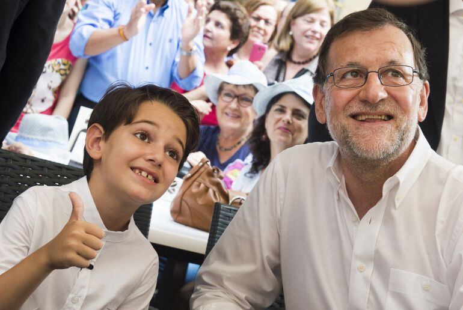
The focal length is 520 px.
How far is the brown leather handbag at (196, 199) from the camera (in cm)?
241.0
